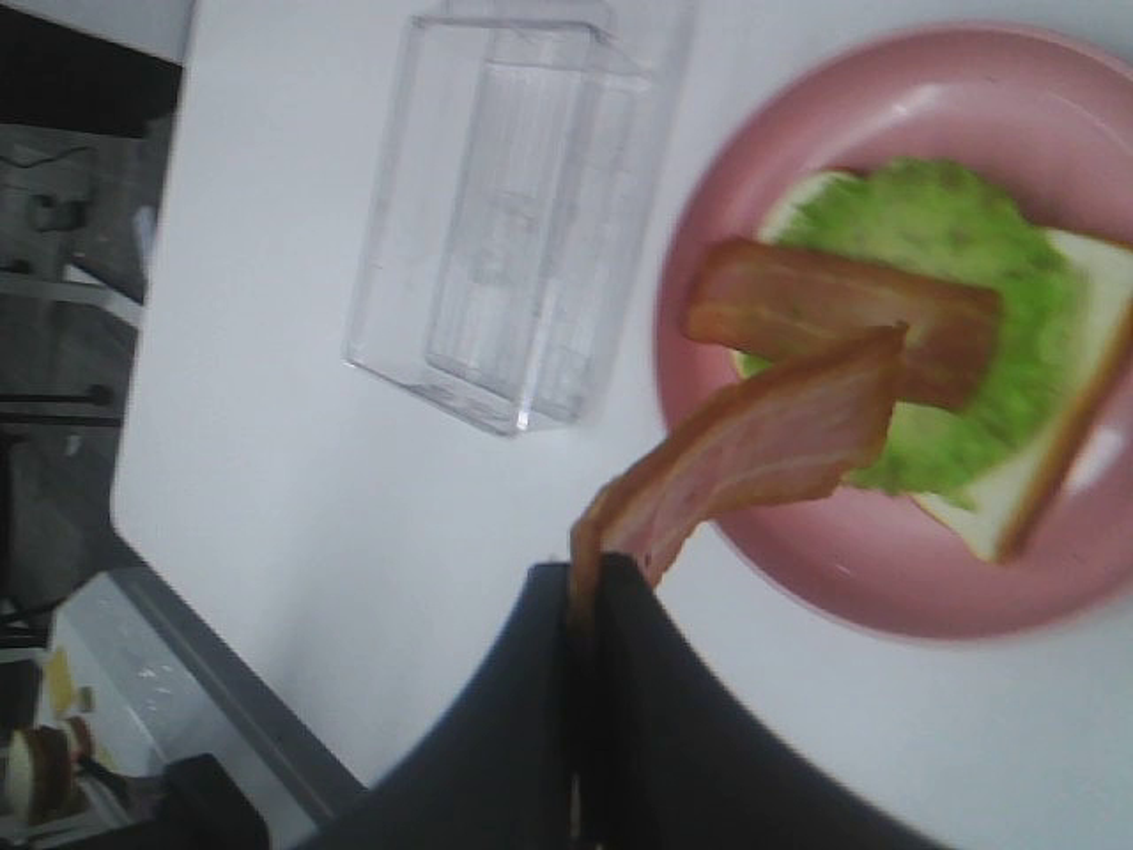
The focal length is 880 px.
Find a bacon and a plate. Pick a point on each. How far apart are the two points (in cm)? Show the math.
Bacon: at (776, 301), depth ~ 33.4 cm
Plate: at (1024, 105), depth ~ 30.5 cm
Gap in the image plane ~ 10.0 cm
Depth gap = 33.4 - 30.5 = 2.9 cm
Straight-line distance = sqrt(gap in the image plane**2 + depth gap**2) = sqrt(10.0**2 + 2.9**2) = 10.4 cm
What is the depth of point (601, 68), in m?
0.392
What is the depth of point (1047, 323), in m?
0.280
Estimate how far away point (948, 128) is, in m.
0.323
